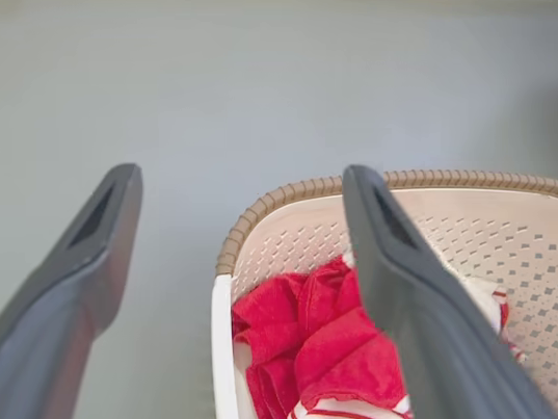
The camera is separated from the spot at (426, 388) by 2.9 in.
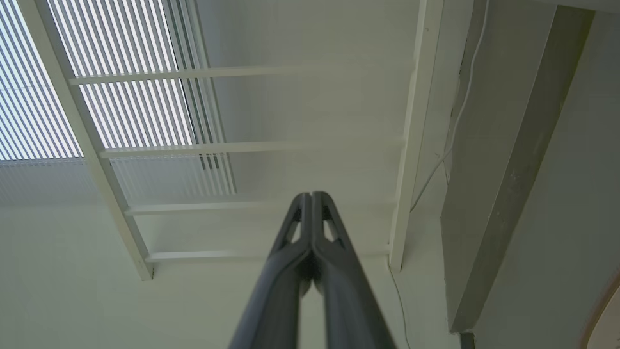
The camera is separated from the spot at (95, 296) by 41.5 in.
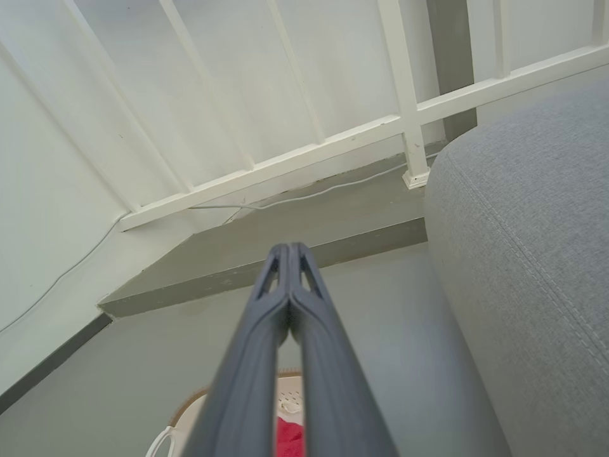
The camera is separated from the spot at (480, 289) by 12.1 in.
